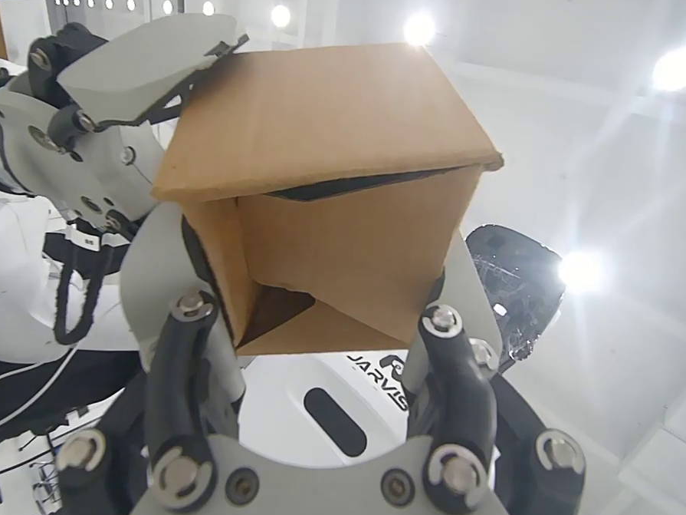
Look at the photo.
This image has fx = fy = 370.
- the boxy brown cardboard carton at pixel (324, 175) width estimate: 69 mm
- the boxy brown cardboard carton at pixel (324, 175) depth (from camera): 80 mm
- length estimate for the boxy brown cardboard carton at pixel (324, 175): 101 mm
